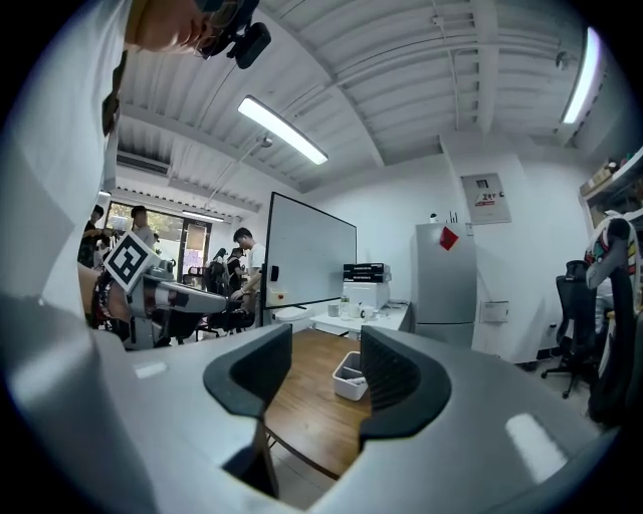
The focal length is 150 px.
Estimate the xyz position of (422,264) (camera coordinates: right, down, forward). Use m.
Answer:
(0.825, 0.098, 1.127)

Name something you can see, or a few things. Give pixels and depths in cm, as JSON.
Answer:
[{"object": "pen holder", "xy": [349, 376], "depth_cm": 38.8}]

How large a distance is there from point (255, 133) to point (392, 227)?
2329 millimetres

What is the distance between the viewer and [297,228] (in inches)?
49.97

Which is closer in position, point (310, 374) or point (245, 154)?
point (310, 374)

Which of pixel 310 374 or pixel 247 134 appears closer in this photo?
pixel 310 374

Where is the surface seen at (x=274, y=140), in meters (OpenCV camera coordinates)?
(-0.727, -1.692, 1.902)

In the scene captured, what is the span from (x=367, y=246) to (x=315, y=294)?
112.4 centimetres

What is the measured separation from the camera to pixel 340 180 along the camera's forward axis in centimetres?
257.2

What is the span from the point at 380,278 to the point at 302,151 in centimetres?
166.4

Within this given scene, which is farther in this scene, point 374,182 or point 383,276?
point 374,182

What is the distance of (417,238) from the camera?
1.172m

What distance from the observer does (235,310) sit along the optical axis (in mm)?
1645

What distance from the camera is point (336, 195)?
101.35 inches

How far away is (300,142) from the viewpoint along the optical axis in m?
1.474

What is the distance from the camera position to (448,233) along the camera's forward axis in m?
1.057

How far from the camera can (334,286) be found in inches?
61.23

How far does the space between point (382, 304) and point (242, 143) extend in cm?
285.1
